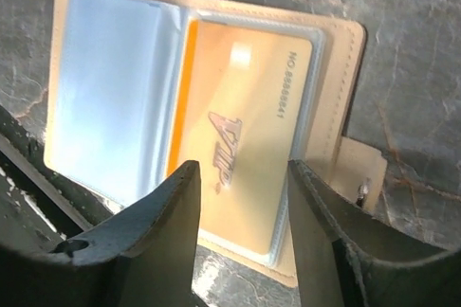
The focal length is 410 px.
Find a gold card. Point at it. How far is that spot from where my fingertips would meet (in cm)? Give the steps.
Where the fingertips would meet: at (244, 169), depth ≈ 14.9 cm
Gold card: at (245, 63), depth ≈ 15.8 cm
Ahead = object depth - fingertip depth = 15.8 - 14.9 = 0.9 cm
Right of the fingertips ≈ 0.0 cm
Down from the fingertips ≈ -4.0 cm
Straight-line distance = sqrt(ahead^2 + right^2 + down^2) = sqrt(0.9^2 + 0.0^2 + (-4.0)^2) = 4.1 cm
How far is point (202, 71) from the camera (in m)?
0.167
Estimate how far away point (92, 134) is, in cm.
19.9
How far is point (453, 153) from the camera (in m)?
0.134
